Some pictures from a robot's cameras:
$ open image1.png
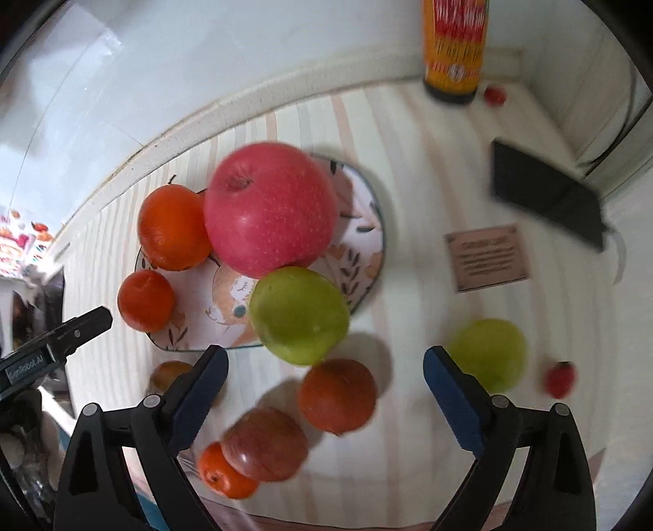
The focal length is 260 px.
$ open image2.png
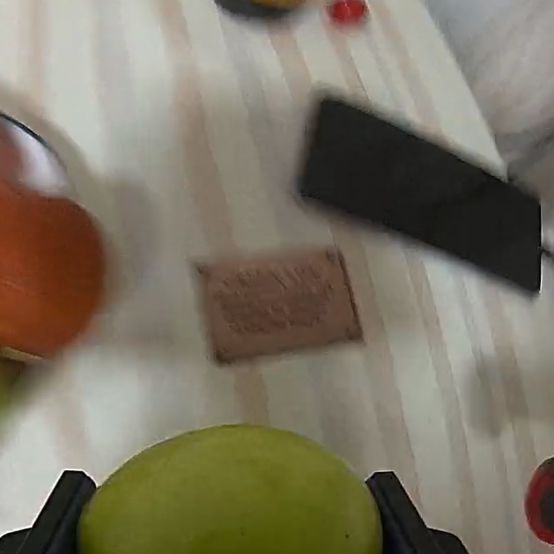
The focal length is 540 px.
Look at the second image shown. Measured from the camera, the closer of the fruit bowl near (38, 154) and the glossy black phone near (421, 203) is the fruit bowl.
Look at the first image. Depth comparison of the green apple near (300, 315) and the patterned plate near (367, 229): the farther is the patterned plate.
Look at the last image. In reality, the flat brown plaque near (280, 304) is 0.048 m wide.
